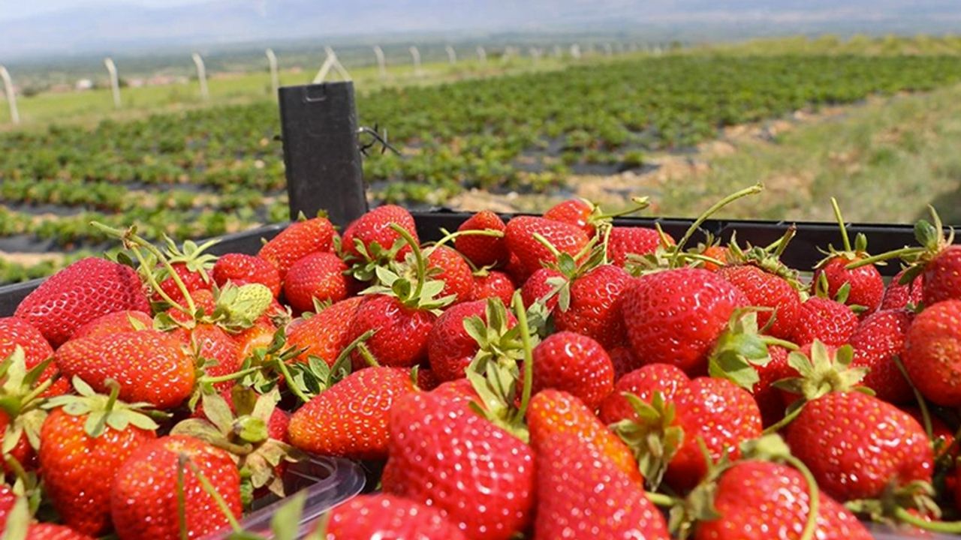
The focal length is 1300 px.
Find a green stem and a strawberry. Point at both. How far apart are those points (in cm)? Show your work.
Green stem: pixel (525, 354), depth ~ 36.6 cm
Strawberry: pixel (88, 454), depth ~ 38.0 cm
Difference across the image ~ 13.1 cm
Depth difference = 38.0 - 36.6 = 1.4 cm
Straight-line distance = sqrt(difference across the image**2 + depth difference**2) = sqrt(13.1**2 + 1.4**2) = 13.2 cm
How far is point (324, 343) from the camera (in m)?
0.479
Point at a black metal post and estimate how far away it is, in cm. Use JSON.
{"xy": [322, 150], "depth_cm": 70.7}
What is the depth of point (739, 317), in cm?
39.3
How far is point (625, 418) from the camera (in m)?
0.367
